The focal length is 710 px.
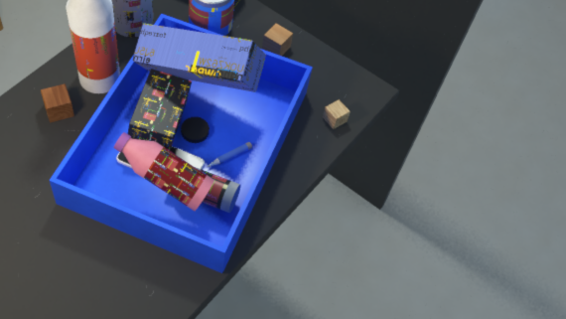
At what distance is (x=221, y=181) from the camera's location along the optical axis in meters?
1.147

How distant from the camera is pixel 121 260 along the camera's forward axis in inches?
43.89

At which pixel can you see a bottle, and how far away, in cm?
(165,170), 107.5 cm

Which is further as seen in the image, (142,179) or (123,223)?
(142,179)

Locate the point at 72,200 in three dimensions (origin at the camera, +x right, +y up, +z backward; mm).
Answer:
(-335, -65, -1118)

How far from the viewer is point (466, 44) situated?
2590 mm

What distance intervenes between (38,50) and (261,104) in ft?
4.374

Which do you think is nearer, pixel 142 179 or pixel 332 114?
pixel 142 179

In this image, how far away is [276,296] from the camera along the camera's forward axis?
1.981 meters

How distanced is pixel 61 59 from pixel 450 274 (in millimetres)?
1288

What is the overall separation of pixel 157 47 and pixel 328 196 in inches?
42.54

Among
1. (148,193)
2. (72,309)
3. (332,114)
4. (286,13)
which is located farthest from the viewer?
(286,13)

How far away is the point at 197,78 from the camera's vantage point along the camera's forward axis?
1217 millimetres

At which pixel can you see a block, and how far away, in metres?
(336,114), 1.282 metres

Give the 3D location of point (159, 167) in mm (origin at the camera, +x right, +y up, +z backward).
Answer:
(-188, -12, -1074)

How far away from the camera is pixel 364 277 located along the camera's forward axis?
2.046 m

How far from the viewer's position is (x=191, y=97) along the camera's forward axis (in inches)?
51.24

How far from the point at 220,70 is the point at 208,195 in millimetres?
205

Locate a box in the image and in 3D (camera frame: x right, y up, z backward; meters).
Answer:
(160, 108), at (-0.208, 0.086, -1.195)

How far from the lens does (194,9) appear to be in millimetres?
1331
